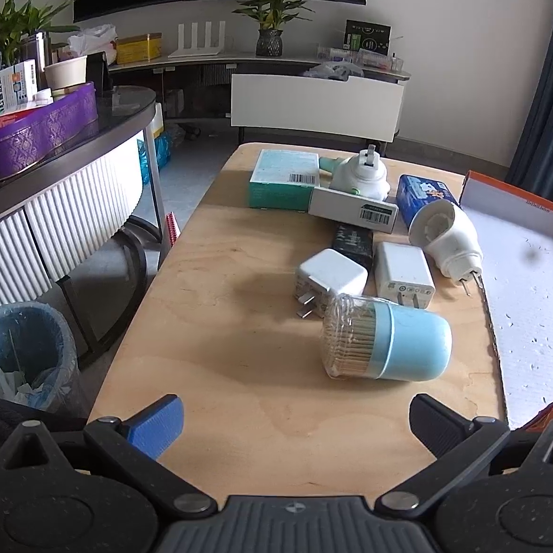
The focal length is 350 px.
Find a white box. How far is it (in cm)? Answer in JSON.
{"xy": [354, 210], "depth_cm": 28.7}
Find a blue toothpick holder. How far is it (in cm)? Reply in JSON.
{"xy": [387, 342], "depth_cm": 18.3}
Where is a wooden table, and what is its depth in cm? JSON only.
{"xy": [224, 354], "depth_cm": 21.9}
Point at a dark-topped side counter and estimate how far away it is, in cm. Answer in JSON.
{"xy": [64, 146], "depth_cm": 32.8}
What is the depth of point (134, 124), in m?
0.43
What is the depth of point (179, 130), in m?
1.38
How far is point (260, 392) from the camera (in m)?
0.20
